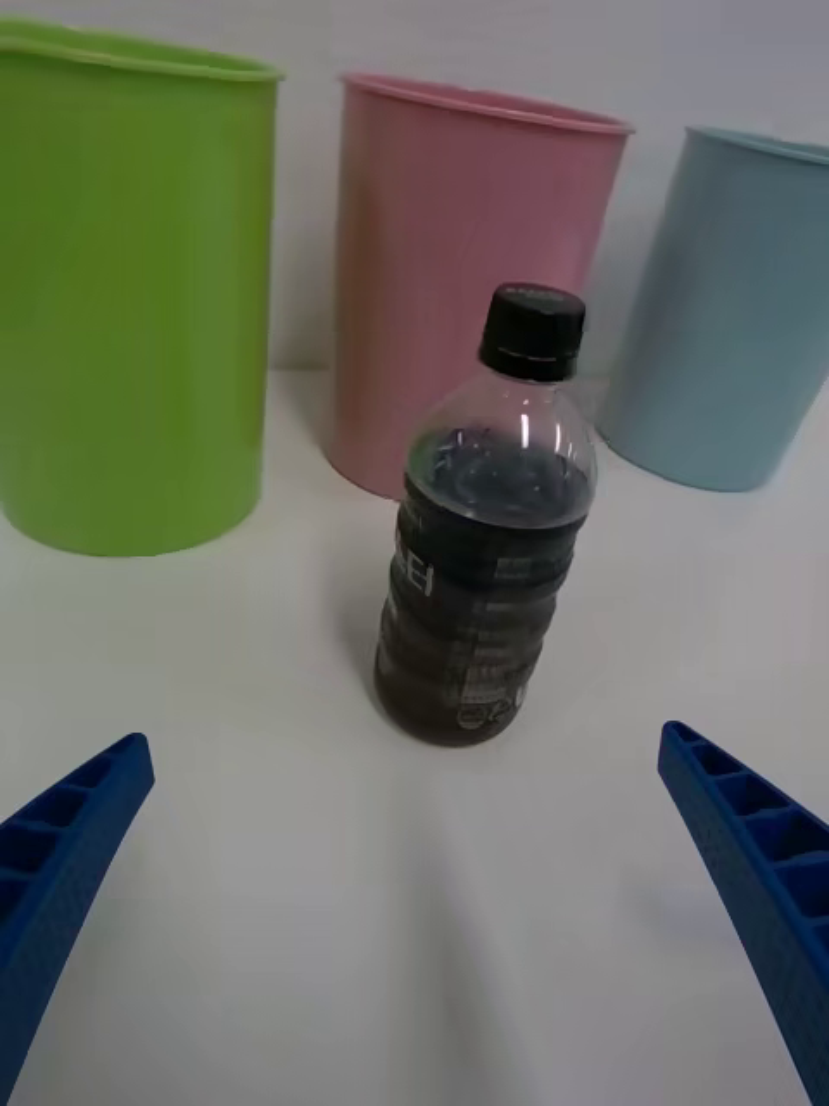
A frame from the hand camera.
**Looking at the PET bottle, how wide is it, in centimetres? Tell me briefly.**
The PET bottle: about 6.3 cm.

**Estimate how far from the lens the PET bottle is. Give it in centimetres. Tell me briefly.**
Depth: 22.6 cm.

